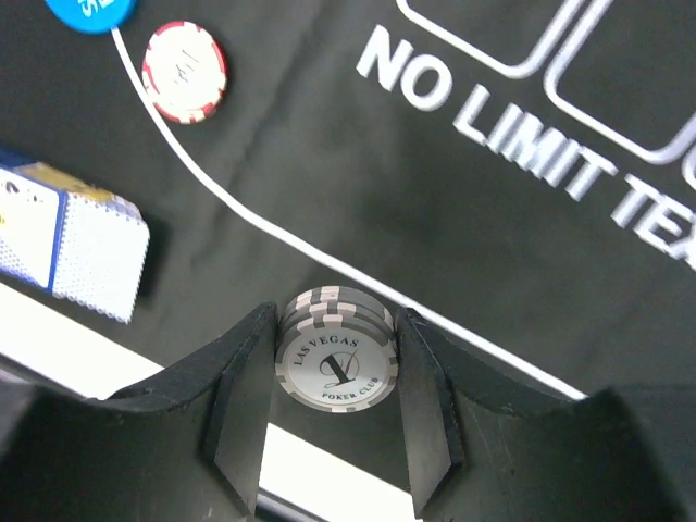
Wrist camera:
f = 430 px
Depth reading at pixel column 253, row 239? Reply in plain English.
About 0.244 m.

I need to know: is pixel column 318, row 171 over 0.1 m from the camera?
yes

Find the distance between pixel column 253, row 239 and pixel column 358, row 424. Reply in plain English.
That's roughly 0.141 m.

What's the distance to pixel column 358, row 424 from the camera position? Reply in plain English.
The depth is 0.283 m.

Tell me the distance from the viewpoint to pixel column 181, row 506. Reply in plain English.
Around 0.066 m.

